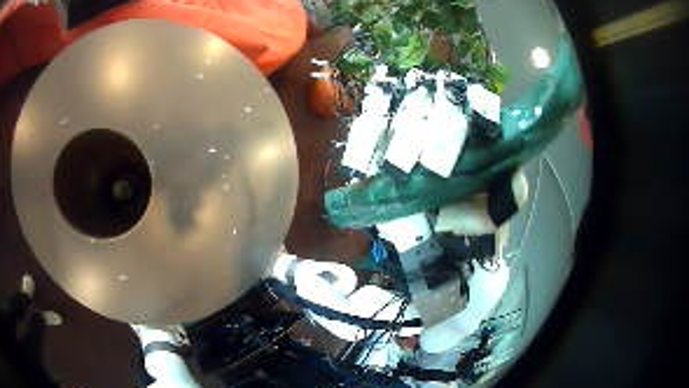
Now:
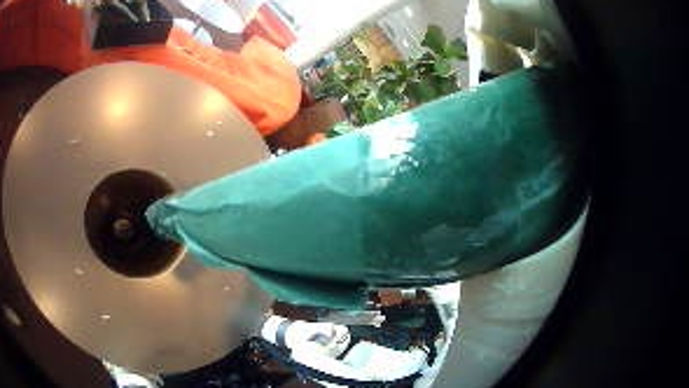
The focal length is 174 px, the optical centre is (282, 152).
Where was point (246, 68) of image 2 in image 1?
[240, 3]
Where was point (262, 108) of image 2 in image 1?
[262, 42]
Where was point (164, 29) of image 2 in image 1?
out of view
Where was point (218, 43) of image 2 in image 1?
out of view
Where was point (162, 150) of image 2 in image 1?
[151, 104]
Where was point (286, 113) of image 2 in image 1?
[291, 44]
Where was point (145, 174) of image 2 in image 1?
[106, 133]
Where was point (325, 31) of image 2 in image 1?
out of view
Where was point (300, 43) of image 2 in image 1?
out of view
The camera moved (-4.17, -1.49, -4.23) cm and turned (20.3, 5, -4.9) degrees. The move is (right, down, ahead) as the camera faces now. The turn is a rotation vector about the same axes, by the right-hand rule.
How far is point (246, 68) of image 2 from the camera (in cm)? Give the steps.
In image 1: (240, 3)
Lens distortion: too large to triangulate
Depth ~ 160.1 cm
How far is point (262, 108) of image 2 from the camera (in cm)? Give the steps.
In image 1: (262, 42)
Lens distortion: too large to triangulate
Depth ~ 110.7 cm
